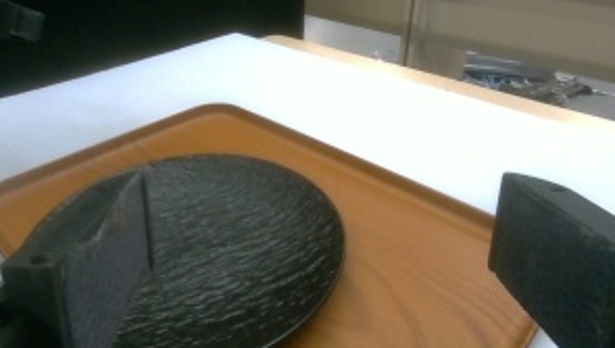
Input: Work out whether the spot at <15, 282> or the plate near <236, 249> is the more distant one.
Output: The plate near <236, 249>
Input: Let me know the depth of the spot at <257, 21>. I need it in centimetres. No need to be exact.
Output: Approximately 118 centimetres
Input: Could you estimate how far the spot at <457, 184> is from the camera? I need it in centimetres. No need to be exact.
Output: Approximately 43 centimetres
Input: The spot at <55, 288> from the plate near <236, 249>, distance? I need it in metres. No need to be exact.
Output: Approximately 0.27 metres
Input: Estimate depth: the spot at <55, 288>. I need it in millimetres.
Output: Approximately 60 millimetres
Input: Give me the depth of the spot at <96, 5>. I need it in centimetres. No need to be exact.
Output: Approximately 86 centimetres
